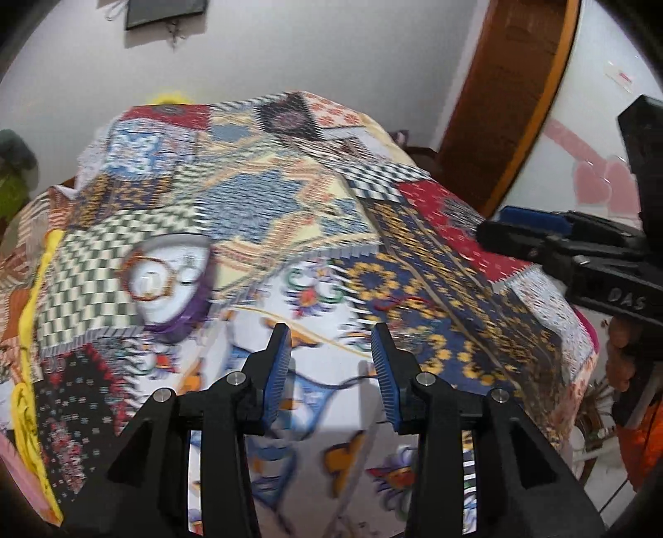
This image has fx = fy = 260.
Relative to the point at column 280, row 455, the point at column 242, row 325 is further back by 6.9 centimetres.
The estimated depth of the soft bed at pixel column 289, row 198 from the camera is 28.8 centimetres.
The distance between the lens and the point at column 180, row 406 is 6.4 centimetres.
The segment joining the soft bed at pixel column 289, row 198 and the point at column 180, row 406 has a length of 25.6 centimetres.
